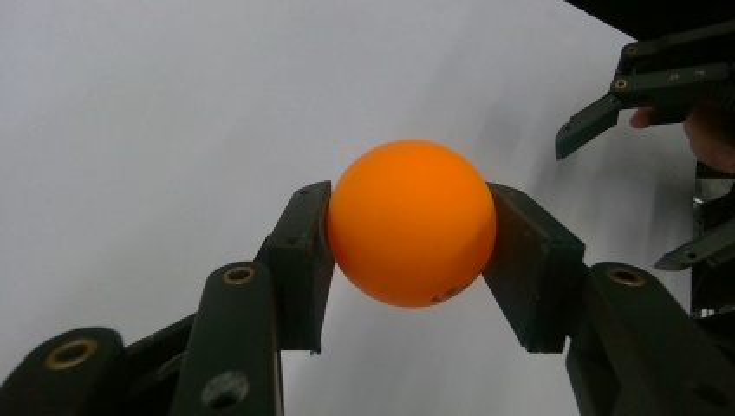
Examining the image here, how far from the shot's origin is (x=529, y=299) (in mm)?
79

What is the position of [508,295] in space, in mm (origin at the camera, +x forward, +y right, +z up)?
(89, 34, -21)

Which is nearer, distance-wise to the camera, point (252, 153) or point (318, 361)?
point (318, 361)

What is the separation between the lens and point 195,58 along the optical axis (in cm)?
23.4

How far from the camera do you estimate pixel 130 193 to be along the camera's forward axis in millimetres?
193

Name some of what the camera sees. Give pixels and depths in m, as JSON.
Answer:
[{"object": "ball", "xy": [411, 224], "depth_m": 0.084}]

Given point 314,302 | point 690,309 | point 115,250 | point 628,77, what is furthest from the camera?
point 690,309

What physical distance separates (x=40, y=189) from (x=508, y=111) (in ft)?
0.952

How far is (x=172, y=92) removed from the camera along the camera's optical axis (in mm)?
221

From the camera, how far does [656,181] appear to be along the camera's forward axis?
0.945 feet

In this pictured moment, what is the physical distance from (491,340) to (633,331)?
163 mm

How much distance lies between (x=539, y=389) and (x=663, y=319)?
6.76 inches

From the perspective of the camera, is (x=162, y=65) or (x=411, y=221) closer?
(x=411, y=221)

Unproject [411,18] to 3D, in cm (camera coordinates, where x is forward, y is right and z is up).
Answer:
(29.3, 3.4, 14.9)

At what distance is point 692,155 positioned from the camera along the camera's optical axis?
30.9 cm

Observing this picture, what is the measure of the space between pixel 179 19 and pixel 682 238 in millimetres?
381

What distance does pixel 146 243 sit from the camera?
0.186 metres

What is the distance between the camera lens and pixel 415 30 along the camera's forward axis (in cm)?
28.9
